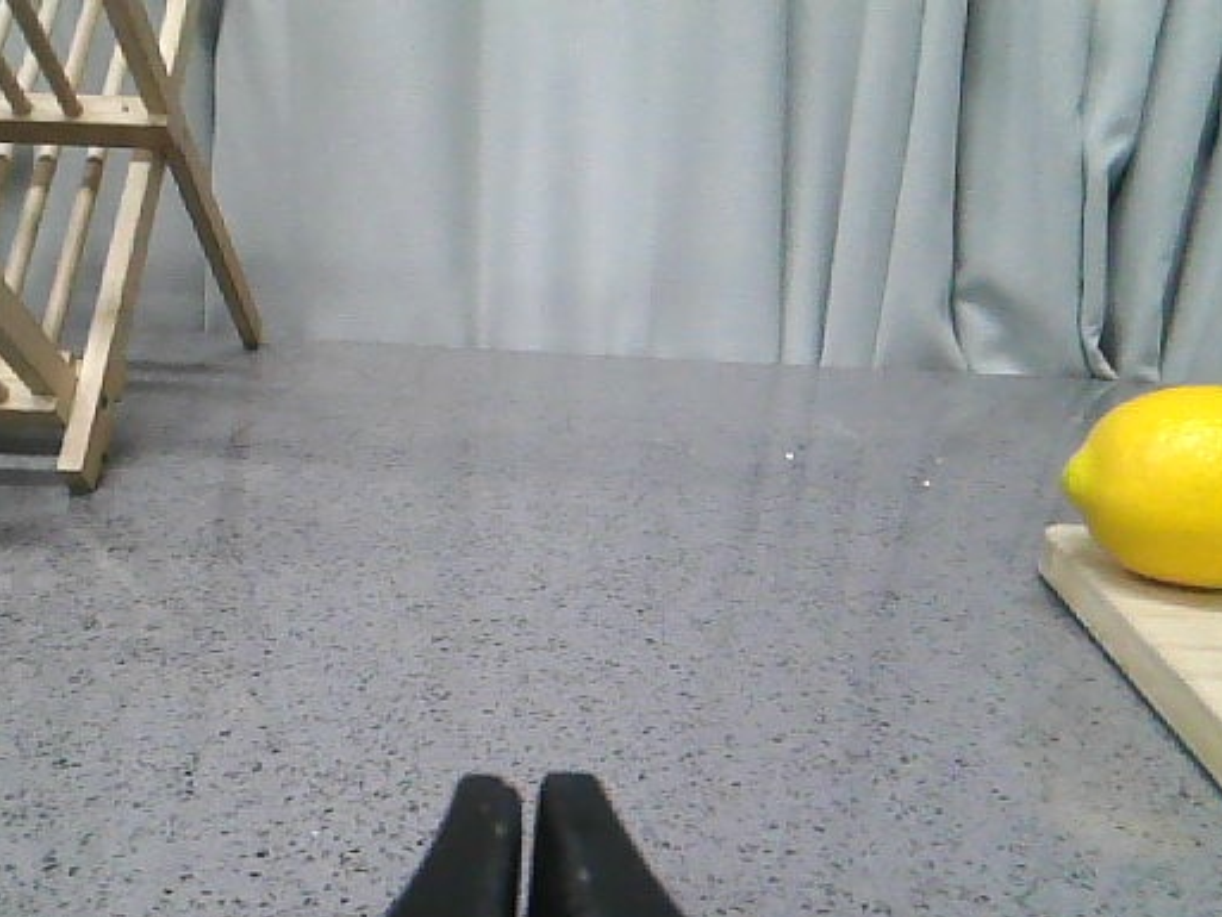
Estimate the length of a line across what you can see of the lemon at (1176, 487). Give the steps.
True span ~ 6.1 cm
Edges: (1176, 387), (1176, 582)
Apparent span = 582 - 387 = 195 px
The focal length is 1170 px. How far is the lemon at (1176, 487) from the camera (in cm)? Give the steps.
Distance = focal length * true span / apparent span = 1170 * 6.1 / 195 = 36.6 cm
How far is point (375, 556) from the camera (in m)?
0.427
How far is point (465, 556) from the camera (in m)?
0.430
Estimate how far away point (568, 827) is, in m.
0.098
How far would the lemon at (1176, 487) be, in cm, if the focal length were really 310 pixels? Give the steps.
Distance = focal length * true span / apparent span = 310 * 6.1 / 195 = 9.7 cm
